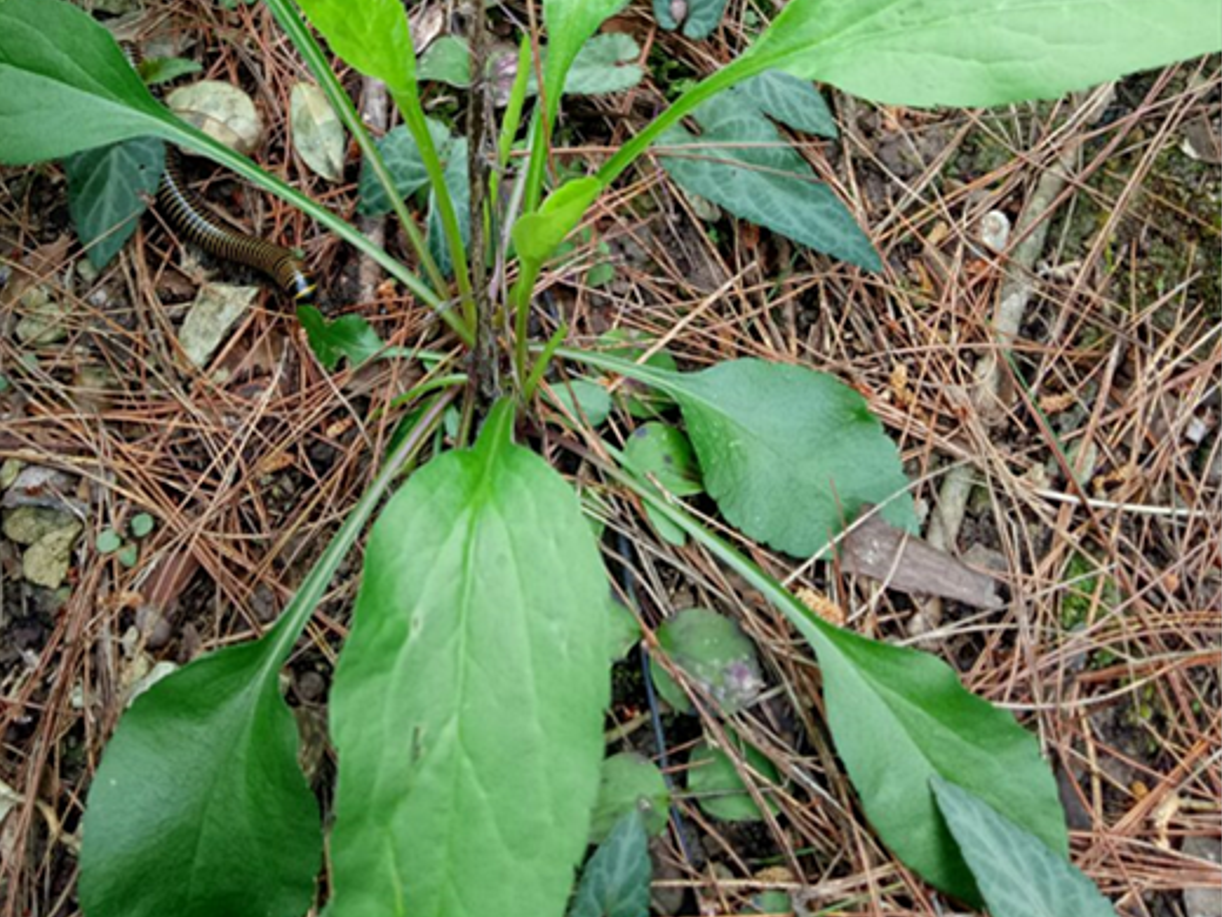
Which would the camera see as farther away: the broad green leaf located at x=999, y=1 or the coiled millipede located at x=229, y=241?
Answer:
the coiled millipede
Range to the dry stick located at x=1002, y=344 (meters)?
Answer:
about 0.385 meters
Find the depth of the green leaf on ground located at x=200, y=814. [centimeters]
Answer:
about 31.1 centimeters
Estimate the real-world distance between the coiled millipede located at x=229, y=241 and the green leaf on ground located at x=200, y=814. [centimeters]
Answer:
about 13.6 centimeters
